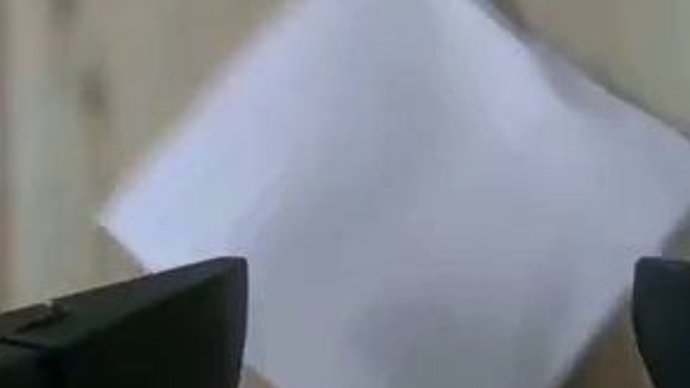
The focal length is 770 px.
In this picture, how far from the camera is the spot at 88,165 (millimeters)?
Approximately 143 mm
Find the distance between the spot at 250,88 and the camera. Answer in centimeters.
Approximately 15 cm
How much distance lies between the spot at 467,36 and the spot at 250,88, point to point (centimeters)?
Approximately 4 cm
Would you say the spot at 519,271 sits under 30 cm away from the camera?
Yes
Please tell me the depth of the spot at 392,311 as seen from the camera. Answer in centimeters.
Approximately 14 cm
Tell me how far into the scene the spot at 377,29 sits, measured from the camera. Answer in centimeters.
Approximately 15 cm
